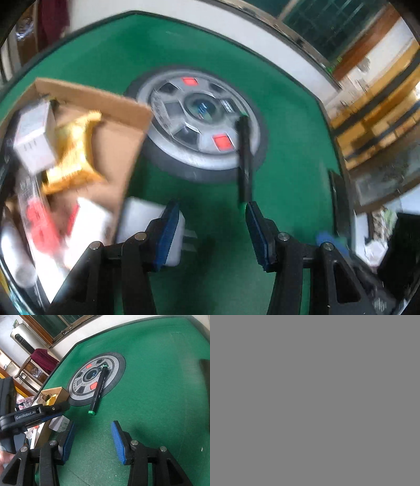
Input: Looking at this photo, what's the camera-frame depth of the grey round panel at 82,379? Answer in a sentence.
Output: It's 12.6 inches away.
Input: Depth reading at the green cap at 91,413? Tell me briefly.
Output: Looks like 8.1 inches.
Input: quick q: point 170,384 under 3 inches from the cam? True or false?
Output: false
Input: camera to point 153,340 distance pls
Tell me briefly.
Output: Somewhere near 9.9 inches.
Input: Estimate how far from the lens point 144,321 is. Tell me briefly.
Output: 14.4 inches from the camera.
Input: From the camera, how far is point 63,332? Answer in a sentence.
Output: It's roughly 53.0 inches from the lens.
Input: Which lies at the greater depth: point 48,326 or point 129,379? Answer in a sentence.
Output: Point 48,326 is farther.
